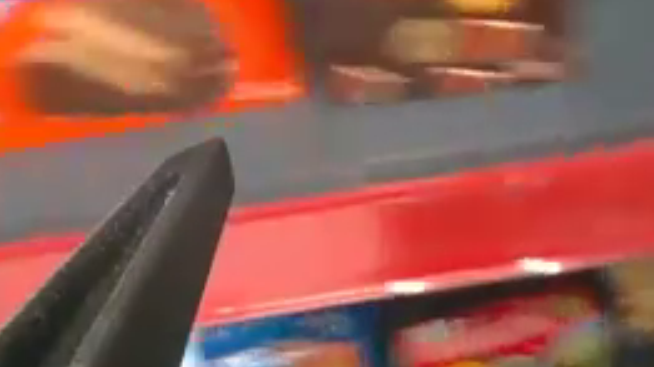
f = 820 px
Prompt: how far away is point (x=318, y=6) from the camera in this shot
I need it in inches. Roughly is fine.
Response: 10 in

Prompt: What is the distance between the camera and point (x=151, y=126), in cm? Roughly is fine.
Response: 30 cm

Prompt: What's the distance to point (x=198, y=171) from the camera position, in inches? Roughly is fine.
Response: 5 in

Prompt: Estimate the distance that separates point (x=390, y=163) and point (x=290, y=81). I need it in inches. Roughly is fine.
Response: 2 in

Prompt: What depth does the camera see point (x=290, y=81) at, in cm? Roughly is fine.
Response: 29 cm

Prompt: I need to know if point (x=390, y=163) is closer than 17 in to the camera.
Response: Yes

